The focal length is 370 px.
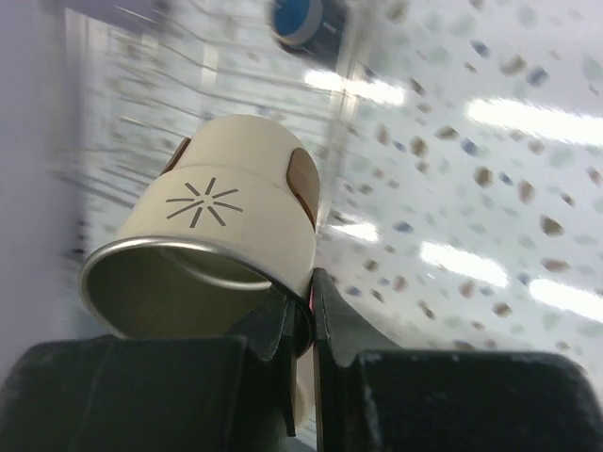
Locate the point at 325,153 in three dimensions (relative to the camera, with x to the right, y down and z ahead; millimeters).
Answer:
(20, -93, 438)

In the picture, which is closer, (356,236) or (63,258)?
(356,236)

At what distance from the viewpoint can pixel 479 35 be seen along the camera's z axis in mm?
345

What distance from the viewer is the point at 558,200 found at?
34.4 cm

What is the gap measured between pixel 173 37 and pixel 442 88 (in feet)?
1.200

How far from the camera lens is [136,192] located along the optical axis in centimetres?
59.5

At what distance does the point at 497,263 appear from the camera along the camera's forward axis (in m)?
0.378

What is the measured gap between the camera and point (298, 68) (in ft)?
1.415

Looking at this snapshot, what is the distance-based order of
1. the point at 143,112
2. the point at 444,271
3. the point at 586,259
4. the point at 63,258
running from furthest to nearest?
the point at 63,258 → the point at 143,112 → the point at 444,271 → the point at 586,259

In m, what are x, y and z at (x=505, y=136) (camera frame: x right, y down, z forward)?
(0.189, -0.092, 0.353)

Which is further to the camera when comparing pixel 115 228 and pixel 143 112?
pixel 115 228

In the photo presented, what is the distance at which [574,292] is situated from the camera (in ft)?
1.159

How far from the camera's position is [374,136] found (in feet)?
1.340

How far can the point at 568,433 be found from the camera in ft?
0.094

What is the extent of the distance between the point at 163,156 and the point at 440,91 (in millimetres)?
396

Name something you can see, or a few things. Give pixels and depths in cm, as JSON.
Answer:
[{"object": "cup", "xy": [226, 235], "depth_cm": 10.8}]

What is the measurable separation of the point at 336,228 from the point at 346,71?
0.179 m
